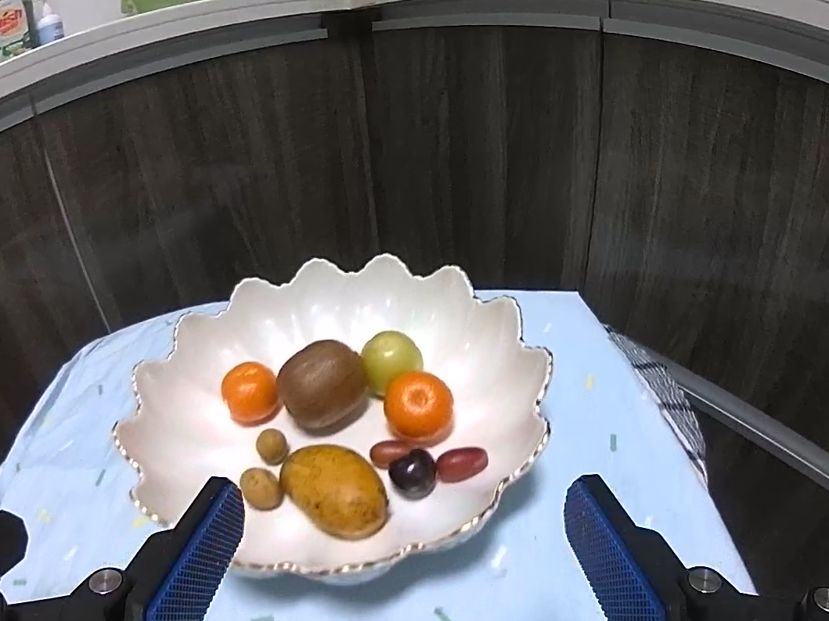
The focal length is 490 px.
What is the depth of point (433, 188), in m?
0.619
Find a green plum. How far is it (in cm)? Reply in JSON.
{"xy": [389, 352], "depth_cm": 34.6}
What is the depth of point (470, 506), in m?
0.262
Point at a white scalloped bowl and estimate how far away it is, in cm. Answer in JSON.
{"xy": [181, 437], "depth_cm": 31.7}
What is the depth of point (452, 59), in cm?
48.4
